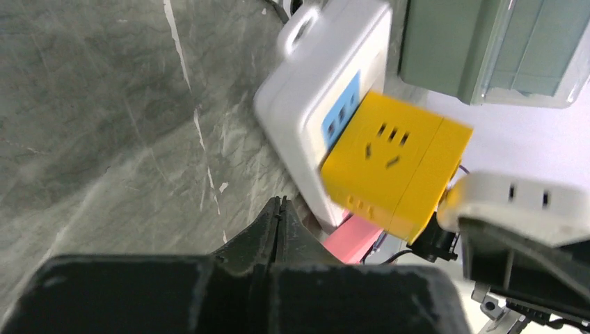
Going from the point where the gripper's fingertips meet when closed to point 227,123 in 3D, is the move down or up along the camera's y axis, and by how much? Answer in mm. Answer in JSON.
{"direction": "up", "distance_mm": 48}

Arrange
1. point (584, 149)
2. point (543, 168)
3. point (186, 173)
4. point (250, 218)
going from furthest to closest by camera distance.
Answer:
1. point (543, 168)
2. point (584, 149)
3. point (250, 218)
4. point (186, 173)

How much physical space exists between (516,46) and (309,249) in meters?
0.409

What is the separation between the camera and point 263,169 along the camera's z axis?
249 millimetres

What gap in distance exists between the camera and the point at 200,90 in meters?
0.174

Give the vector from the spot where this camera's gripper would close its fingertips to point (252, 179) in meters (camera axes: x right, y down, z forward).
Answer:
(-0.027, -0.009, 0.091)

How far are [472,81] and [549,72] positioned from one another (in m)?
0.082

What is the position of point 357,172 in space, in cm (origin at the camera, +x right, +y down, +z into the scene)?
(3.3, 0.2, 15.4)

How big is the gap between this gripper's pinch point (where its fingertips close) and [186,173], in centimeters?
7.2

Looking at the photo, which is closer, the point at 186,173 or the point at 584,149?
the point at 186,173

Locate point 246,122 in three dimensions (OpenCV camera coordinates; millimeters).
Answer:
(-34, -33, 215)

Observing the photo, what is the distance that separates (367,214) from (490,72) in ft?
1.044

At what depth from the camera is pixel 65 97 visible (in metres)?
0.121

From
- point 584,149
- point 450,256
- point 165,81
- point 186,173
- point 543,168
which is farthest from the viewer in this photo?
point 543,168

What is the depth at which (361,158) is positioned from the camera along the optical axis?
0.510 feet

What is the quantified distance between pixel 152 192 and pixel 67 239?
0.146 feet

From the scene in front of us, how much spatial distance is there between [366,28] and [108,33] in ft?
0.371

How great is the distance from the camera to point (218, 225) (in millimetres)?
224

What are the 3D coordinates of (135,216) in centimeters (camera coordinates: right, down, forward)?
(-8.8, 2.6, 16.5)

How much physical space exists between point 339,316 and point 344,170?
5.01 inches

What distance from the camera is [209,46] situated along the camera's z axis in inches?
6.68

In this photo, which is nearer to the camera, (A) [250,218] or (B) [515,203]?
(B) [515,203]

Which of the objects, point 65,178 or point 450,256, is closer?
point 65,178

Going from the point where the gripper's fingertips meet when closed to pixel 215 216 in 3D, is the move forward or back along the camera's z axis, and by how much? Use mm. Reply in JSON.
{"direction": "forward", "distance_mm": 69}

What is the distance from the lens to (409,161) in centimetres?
14.8

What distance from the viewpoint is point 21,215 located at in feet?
0.400

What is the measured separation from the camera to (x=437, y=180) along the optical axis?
0.143 m
